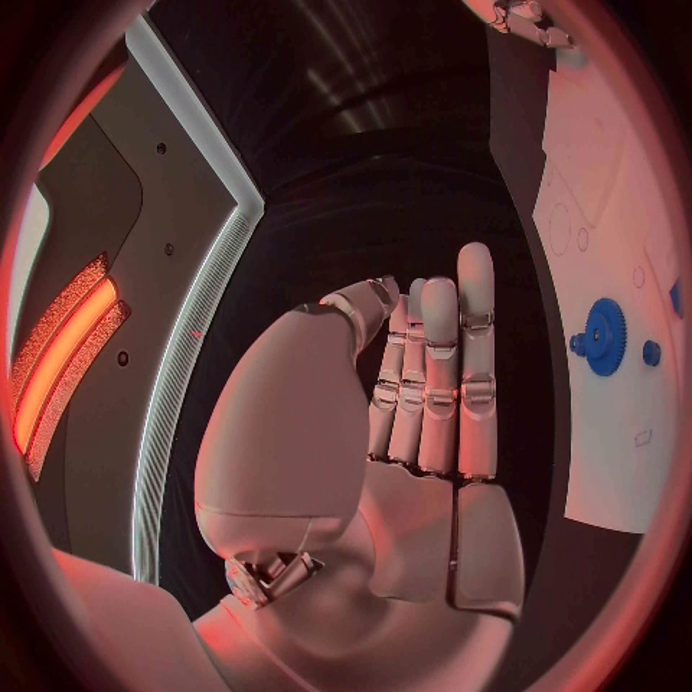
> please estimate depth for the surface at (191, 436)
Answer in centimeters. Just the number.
96.6
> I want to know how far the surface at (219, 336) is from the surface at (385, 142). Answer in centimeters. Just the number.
153.4
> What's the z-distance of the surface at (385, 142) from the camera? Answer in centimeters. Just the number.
102.6
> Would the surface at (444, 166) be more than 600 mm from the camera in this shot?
Yes.
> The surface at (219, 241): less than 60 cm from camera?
No.
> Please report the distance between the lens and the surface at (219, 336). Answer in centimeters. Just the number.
113.9
